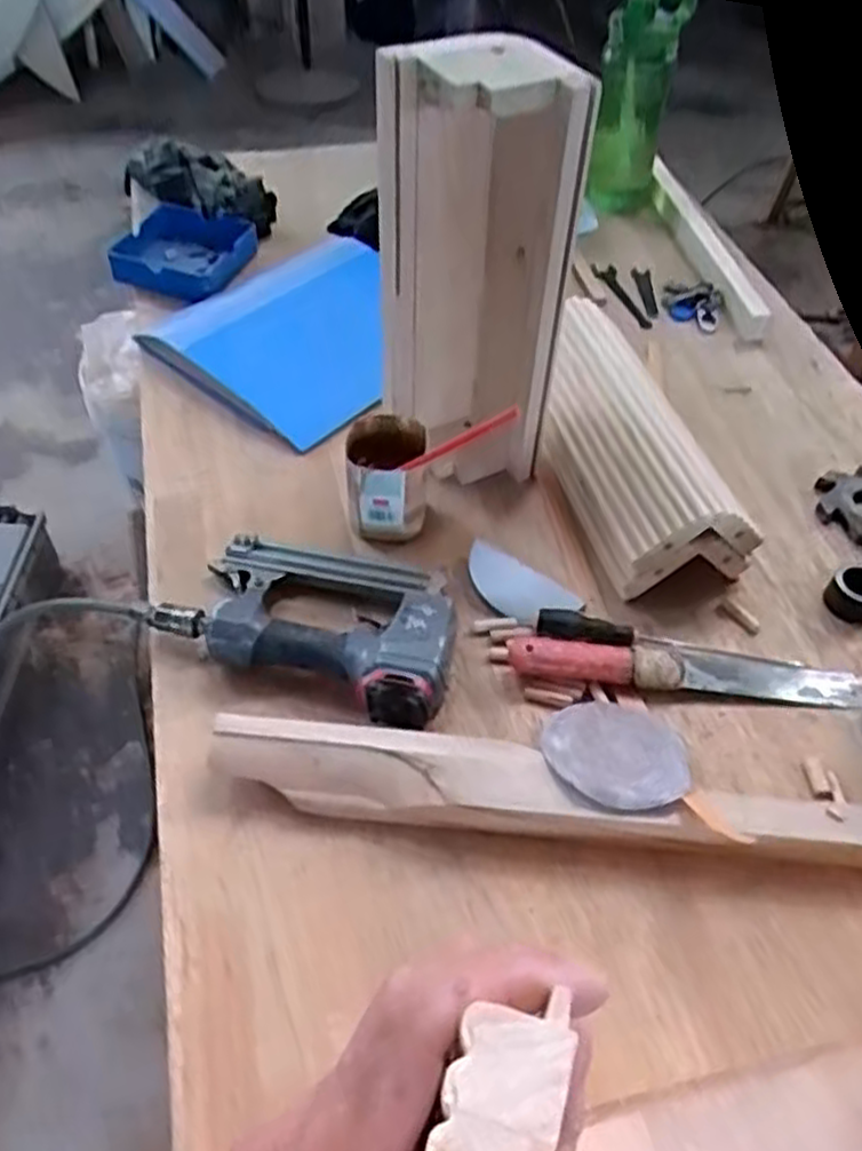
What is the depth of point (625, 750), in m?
0.641
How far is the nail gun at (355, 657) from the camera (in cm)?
71.7
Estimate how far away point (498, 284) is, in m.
0.726
